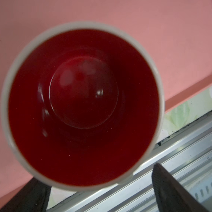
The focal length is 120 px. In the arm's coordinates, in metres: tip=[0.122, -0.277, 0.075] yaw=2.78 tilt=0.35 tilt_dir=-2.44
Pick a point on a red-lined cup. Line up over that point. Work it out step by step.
Red-lined cup: at (82, 107)
Where the gripper would land: (93, 136)
Offset right in the picture ~ -0.013 m
Offset up in the picture ~ 0.037 m
Picture right, in the arm's axes = (cos(yaw), sin(yaw)) = (cos(2.78), sin(2.78)) = (-0.935, 0.354)
Picture up, in the arm's axes = (-sin(yaw), cos(yaw)) = (-0.354, -0.935)
Move = offset right * picture right + offset up * picture up = -0.013 * (-0.935, 0.354) + 0.037 * (-0.354, -0.935) = (-0.001, -0.039) m
Target = tip + move = (0.122, -0.277) + (-0.001, -0.039) = (0.121, -0.316) m
Distance to move = sqrt((-0.001)**2 + (-0.039)**2) = 0.039 m
Lined up to begin with (within 0.02 m)? 0.039 >= 0.02, so no
